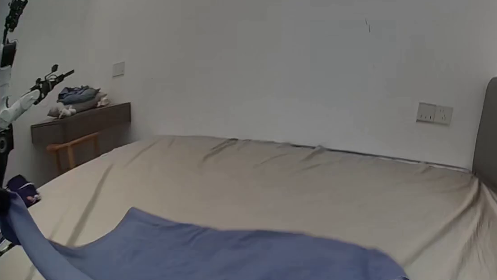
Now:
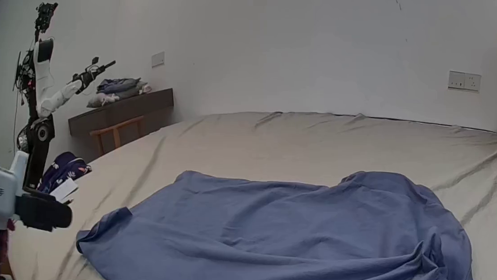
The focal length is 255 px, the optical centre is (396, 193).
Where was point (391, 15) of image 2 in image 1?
[360, 37]
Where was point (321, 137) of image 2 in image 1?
[271, 180]
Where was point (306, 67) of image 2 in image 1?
[266, 90]
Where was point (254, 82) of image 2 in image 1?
[211, 103]
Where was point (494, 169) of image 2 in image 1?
[463, 231]
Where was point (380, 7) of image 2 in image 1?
[348, 29]
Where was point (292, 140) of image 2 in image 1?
[237, 184]
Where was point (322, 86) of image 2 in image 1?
[281, 113]
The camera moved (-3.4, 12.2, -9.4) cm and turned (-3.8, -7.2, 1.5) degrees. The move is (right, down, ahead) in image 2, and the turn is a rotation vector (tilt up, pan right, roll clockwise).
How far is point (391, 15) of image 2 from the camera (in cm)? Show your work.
In image 1: (360, 37)
Lens distortion: too large to triangulate
Depth by eye ≈ 114.1 cm
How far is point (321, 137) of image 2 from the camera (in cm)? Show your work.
In image 1: (271, 180)
Lens distortion: too large to triangulate
Depth by eye ≈ 91.2 cm
